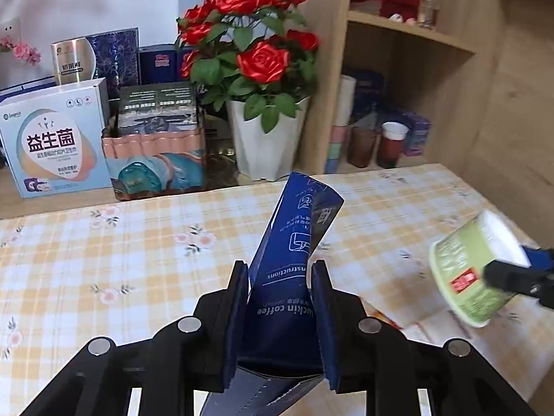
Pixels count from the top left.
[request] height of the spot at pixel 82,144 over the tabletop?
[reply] Approx. 85 mm
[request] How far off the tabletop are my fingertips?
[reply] Approx. 235 mm
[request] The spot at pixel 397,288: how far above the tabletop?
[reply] Approx. 0 mm
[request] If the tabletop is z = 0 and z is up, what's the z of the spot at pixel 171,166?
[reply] Approx. 52 mm
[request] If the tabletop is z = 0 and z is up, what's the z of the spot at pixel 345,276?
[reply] Approx. 0 mm
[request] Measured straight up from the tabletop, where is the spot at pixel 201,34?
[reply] Approx. 292 mm
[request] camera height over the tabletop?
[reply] Approx. 336 mm
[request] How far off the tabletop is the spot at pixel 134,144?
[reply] Approx. 103 mm
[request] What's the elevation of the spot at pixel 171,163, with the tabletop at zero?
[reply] Approx. 59 mm
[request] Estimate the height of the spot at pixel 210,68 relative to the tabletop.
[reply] Approx. 236 mm
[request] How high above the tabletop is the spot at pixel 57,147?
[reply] Approx. 87 mm
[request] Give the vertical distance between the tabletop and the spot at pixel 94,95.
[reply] Approx. 186 mm
